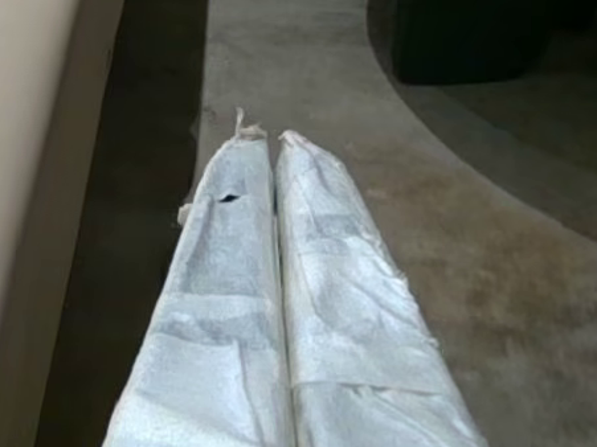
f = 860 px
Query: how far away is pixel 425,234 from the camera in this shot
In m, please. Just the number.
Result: 1.124
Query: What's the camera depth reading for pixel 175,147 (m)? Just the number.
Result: 1.182
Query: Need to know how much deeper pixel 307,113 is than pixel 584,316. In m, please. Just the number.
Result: 0.213
